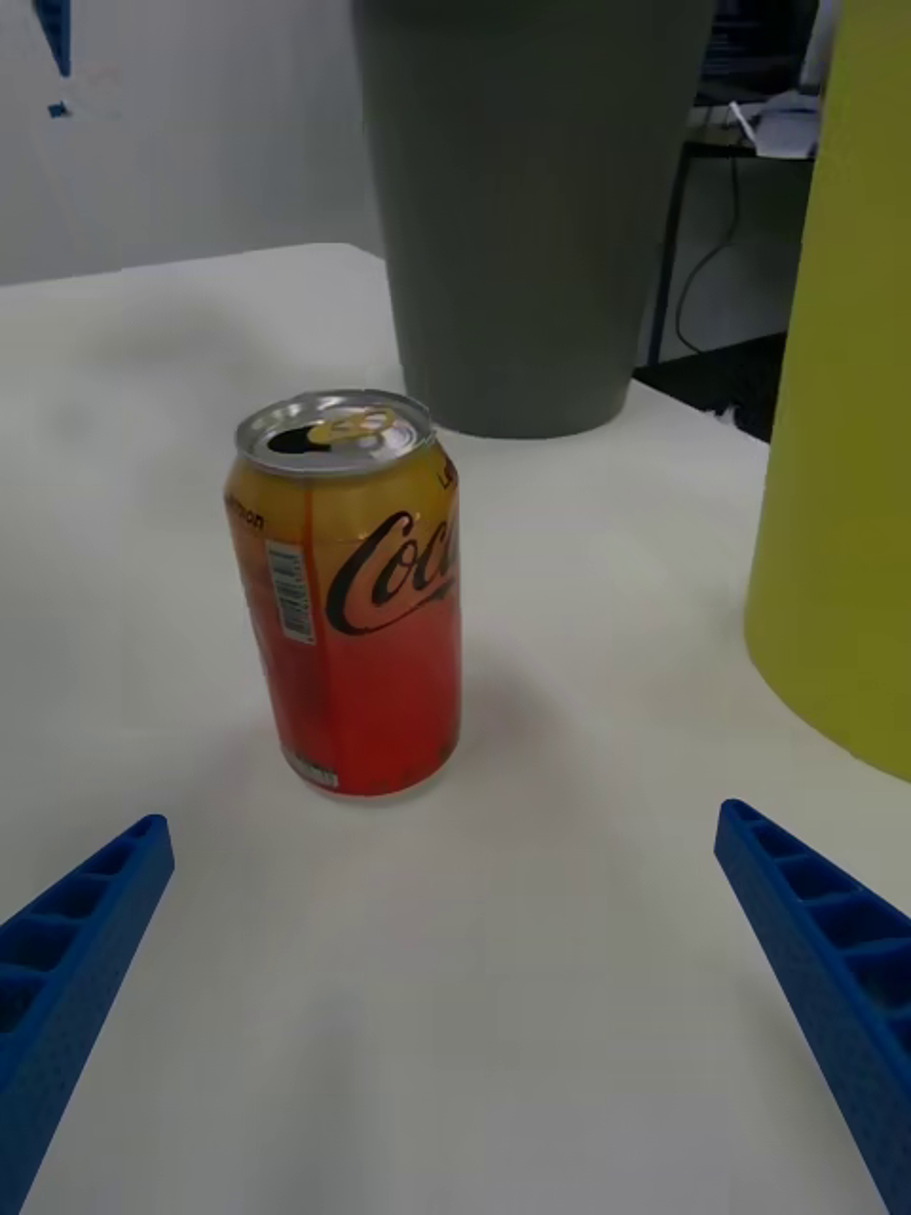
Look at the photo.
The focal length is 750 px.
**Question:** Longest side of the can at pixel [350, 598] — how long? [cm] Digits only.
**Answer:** 12.8

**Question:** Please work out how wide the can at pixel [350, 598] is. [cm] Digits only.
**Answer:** 6.1

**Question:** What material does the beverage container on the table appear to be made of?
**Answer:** The beverage container appears to be made of metal.

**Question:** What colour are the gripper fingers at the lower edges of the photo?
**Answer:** The gripper fingers are blue.

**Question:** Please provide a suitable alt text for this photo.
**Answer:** An opened drink can stands on a white table between two gripper fingers, with larger containers nearby.

